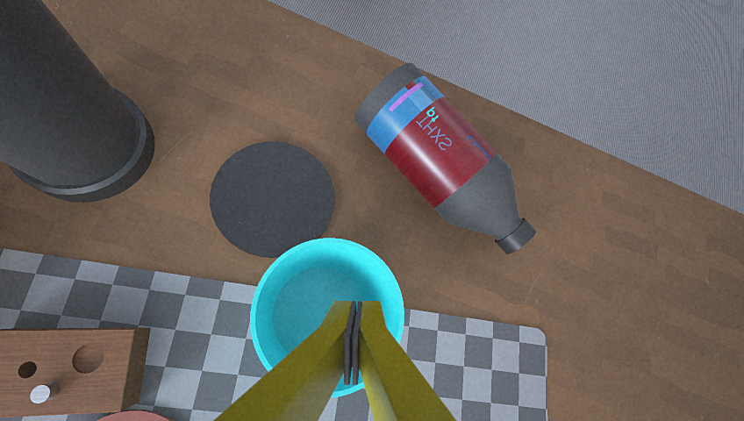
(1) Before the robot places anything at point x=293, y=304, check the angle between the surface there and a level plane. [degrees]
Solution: about 0°
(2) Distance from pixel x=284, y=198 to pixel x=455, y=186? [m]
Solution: about 0.136 m
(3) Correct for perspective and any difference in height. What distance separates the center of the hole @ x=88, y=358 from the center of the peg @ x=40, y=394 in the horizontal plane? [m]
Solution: about 0.023 m
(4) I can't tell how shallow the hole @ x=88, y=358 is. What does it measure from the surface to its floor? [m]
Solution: about 0.003 m
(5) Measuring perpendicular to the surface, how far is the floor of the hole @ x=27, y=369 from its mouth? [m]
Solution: about 0.011 m
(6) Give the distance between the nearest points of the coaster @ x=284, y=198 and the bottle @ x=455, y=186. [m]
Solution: about 0.045 m
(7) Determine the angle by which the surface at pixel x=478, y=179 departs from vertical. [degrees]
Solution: about 71°
